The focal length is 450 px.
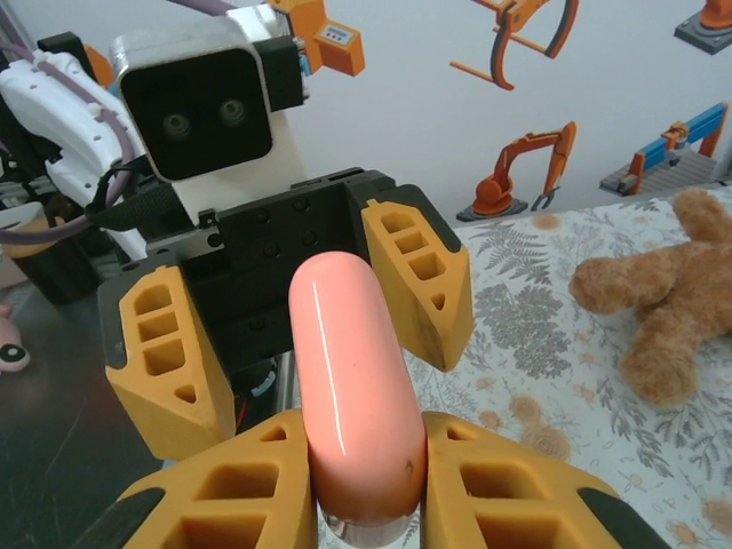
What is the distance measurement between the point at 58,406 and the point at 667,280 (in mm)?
729

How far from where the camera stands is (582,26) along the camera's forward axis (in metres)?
0.600

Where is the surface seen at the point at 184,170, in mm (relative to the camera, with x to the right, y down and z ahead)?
(-62, -35, 154)

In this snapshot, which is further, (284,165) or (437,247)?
(284,165)

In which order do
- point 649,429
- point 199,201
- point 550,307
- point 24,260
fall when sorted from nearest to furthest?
point 199,201 < point 649,429 < point 550,307 < point 24,260

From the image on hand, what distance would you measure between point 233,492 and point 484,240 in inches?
25.32

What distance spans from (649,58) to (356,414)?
2.500 feet

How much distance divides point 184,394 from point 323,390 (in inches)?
2.38

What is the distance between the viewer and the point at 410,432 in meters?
0.075

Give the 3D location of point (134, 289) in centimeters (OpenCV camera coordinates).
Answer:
(-7.8, 0.5, 14.9)

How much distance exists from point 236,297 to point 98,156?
0.243 m

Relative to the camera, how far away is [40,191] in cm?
42.7

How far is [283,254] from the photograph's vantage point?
0.184 m

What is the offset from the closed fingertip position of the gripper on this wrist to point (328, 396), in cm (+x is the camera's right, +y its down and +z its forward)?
(-0.7, -1.3, -1.5)

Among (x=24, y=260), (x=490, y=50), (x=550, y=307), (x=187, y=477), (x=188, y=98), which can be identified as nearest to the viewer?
(x=187, y=477)

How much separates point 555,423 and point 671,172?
55.3 cm

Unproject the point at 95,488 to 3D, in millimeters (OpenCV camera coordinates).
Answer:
(-290, 230, 476)

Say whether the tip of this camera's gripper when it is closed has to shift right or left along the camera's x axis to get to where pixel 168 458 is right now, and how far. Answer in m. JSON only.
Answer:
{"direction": "left", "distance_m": 0.056}

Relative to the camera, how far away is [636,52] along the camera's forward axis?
62.5 cm

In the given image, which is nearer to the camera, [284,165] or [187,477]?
[187,477]

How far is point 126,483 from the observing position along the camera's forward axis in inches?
18.68

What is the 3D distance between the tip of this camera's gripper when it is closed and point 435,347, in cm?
5.0

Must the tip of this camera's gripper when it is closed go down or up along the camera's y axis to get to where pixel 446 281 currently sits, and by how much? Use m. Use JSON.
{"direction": "up", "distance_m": 0.031}

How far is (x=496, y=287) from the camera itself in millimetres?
603

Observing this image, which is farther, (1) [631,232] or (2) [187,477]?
(1) [631,232]

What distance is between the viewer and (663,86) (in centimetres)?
66.0

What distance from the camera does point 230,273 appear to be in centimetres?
17.9
